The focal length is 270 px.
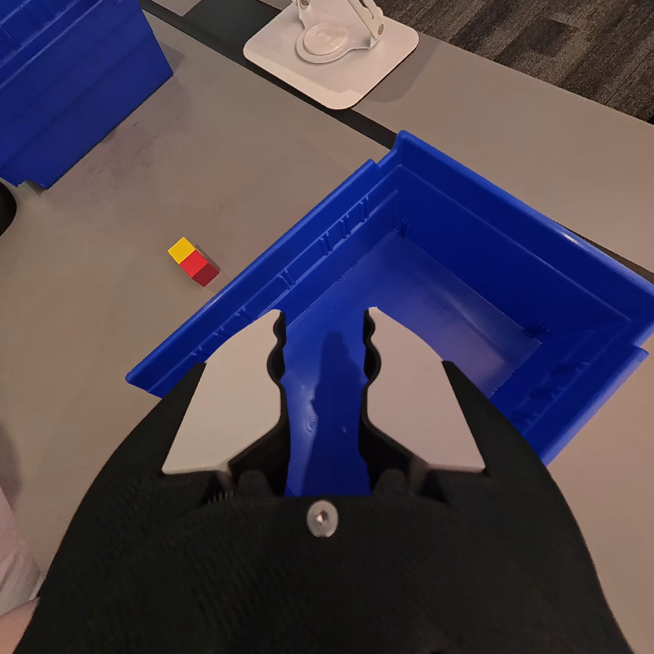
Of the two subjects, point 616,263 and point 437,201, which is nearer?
point 616,263

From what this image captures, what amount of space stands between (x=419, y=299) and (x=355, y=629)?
10.49 inches

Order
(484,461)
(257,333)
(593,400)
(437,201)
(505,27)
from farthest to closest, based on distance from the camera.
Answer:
(505,27) → (437,201) → (593,400) → (257,333) → (484,461)

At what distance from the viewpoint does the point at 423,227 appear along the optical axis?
0.873 feet

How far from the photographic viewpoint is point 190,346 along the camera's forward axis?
211 millimetres

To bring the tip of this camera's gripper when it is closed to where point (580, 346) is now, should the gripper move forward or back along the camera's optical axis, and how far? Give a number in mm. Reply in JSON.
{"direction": "forward", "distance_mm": 52}

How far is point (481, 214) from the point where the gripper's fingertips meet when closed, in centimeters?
15.6

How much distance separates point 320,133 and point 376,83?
0.329ft

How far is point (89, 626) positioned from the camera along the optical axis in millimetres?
39

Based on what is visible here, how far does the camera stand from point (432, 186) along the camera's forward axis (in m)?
0.226

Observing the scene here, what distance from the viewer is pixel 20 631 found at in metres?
0.235

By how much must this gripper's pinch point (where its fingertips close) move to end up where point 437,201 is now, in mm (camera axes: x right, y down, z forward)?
(95, -100, 87)

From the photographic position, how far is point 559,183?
29.2 centimetres

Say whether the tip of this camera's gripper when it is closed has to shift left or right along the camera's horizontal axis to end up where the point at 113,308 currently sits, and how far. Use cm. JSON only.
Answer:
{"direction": "left", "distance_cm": 26.1}

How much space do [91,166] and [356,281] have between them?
1.451 feet

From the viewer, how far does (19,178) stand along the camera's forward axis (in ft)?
1.241

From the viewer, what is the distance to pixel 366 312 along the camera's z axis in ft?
0.409

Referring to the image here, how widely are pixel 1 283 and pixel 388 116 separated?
563 millimetres

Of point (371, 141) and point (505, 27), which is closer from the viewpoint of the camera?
point (371, 141)

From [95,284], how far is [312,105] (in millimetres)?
371

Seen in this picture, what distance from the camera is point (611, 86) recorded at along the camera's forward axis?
112.9 cm

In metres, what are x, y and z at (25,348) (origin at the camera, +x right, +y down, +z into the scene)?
(-0.374, 0.027, 0.340)

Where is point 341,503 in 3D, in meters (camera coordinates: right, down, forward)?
(0.003, 0.034, 0.052)

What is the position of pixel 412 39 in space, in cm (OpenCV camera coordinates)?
(11.7, -39.2, 37.3)

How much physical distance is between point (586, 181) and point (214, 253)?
0.418 m

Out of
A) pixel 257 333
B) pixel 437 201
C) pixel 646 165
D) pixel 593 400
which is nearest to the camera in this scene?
pixel 257 333

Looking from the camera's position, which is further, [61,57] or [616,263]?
[61,57]
